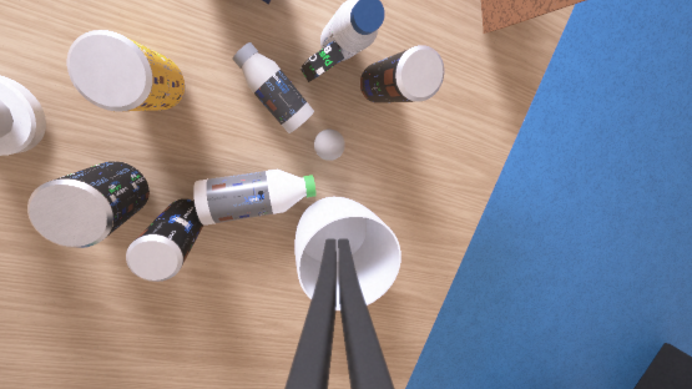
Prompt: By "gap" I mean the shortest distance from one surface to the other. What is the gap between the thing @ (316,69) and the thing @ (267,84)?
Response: 0.020m

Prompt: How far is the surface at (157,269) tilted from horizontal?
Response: 0 degrees

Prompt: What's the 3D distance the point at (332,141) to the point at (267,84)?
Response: 0.106m

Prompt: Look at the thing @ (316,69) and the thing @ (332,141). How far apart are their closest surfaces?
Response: 0.065m

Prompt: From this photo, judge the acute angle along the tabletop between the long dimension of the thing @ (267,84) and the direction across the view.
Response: 51 degrees

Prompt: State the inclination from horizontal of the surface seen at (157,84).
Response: 90 degrees

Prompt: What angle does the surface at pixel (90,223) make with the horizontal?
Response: 0 degrees

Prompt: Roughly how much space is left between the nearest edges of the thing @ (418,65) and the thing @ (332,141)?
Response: 0.062m

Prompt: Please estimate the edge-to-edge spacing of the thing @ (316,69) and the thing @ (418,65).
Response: 0.045m

